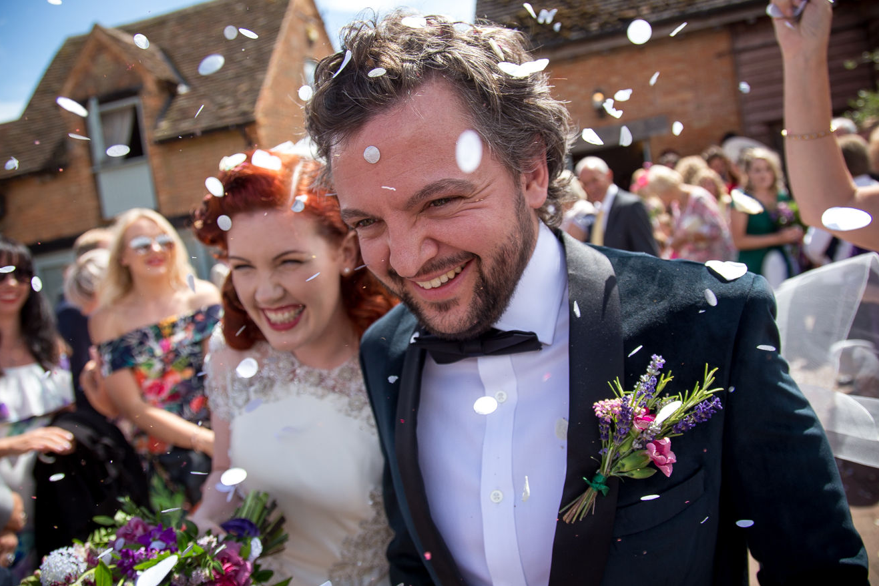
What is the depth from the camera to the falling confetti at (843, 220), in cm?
65.8
